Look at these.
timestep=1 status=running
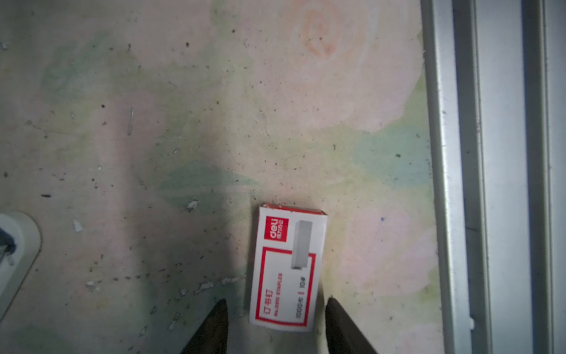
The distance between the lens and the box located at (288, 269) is 9 cm.
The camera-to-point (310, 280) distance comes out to 9 cm.
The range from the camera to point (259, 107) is 10 cm.
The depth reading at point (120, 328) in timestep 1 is 11 cm.
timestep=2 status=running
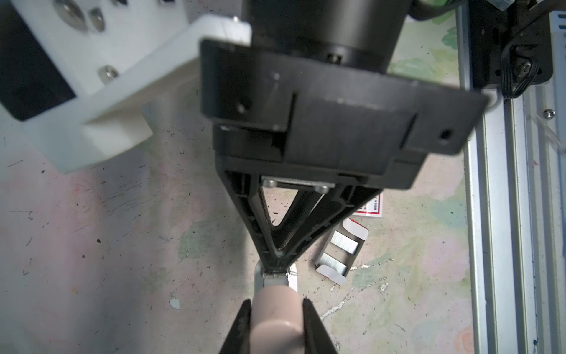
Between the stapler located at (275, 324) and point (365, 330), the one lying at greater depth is point (365, 330).
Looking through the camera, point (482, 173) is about 21 cm away.
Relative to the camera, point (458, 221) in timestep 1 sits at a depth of 10 cm.
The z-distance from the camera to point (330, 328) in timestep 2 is 20 cm.
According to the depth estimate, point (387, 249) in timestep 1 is 10 cm from the camera.
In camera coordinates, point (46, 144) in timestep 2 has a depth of 7 cm.
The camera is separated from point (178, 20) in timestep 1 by 10 cm.
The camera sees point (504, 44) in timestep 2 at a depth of 20 cm.
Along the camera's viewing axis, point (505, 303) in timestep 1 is 10 cm out.
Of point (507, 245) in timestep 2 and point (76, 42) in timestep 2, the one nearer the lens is point (76, 42) in timestep 2.
